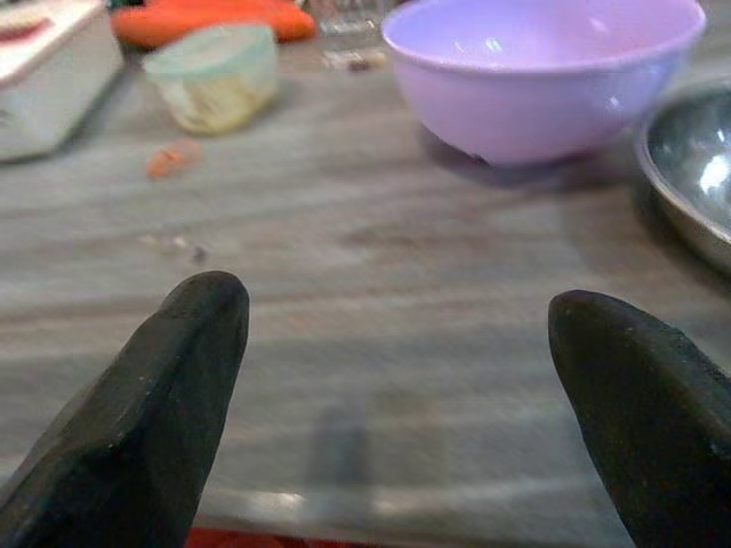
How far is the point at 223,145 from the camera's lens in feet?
0.962

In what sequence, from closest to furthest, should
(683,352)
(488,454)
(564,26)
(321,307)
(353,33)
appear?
(683,352) < (488,454) < (321,307) < (564,26) < (353,33)

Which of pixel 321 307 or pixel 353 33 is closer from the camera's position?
pixel 321 307

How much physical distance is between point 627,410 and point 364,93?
293 millimetres

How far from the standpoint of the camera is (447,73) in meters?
0.199

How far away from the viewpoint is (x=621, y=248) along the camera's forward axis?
0.182 meters

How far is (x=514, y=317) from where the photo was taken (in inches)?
6.51

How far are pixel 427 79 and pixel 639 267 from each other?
0.121m

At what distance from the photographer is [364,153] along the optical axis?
262 mm

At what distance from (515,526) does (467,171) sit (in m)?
0.165

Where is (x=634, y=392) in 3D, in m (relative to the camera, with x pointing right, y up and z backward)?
(0.042, -0.019, -0.073)

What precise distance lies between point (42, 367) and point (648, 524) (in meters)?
0.199

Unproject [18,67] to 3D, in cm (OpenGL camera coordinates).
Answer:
(-20.8, 12.1, -27.4)

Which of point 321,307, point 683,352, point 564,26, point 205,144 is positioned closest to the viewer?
point 683,352

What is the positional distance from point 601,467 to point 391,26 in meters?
0.234

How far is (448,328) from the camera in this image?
6.53 inches

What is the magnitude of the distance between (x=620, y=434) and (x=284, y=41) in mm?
439

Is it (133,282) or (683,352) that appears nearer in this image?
(683,352)

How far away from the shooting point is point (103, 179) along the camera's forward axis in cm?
28.0

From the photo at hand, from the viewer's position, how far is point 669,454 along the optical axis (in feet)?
0.212

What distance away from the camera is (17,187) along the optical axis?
287 mm

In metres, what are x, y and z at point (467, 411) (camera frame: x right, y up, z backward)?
(0.030, -0.043, -0.142)

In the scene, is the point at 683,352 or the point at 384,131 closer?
the point at 683,352
